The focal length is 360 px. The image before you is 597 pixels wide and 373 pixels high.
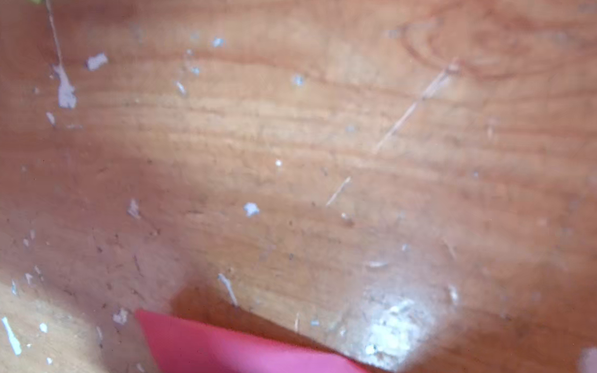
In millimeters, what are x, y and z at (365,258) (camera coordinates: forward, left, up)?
(84, -16, -16)

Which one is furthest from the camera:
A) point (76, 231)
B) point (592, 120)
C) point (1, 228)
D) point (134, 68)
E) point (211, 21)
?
point (1, 228)

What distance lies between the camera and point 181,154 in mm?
117

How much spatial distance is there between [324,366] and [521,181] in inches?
2.61

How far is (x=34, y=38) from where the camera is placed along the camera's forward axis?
15.1cm

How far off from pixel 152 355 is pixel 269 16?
0.116 metres

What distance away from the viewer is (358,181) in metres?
0.083

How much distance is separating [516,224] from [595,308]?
2.1 cm

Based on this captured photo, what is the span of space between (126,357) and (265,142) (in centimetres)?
10.9

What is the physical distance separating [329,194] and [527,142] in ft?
0.146

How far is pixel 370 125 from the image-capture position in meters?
0.080

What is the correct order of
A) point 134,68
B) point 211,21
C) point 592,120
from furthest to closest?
1. point 134,68
2. point 211,21
3. point 592,120

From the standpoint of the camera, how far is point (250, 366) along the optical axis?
0.357 ft

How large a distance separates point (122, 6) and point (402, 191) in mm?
97

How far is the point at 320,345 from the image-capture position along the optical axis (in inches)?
3.77

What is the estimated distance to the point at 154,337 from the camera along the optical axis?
0.447 ft

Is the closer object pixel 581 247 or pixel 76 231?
pixel 581 247

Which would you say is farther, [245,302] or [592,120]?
[245,302]

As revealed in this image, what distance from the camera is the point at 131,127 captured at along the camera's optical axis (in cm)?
12.8

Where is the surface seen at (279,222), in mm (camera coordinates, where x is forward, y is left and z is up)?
(98, 4, -10)

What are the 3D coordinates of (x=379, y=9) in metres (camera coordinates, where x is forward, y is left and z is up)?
(0.076, -0.017, 0.033)

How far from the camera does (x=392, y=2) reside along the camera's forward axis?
0.244ft
